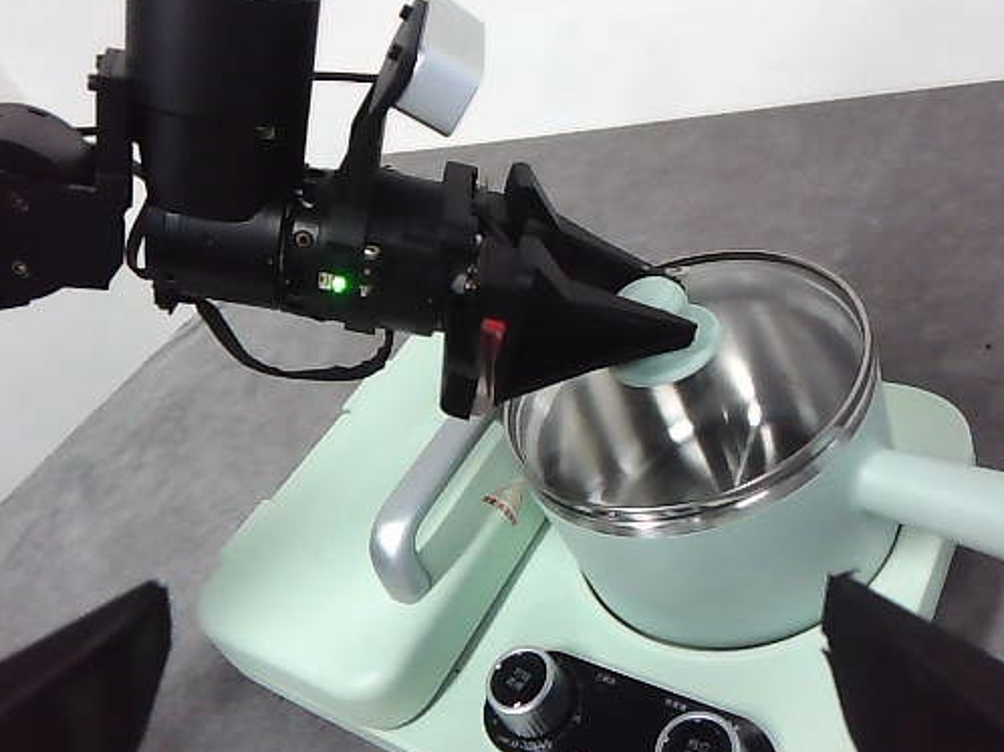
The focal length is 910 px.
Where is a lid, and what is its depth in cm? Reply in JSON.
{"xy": [759, 378], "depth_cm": 36.9}
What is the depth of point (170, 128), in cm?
28.5
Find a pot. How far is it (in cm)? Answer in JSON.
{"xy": [696, 515], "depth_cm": 33.7}
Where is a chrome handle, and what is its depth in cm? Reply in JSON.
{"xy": [396, 559], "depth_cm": 42.4}
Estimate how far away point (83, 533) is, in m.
0.77
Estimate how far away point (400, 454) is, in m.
0.52
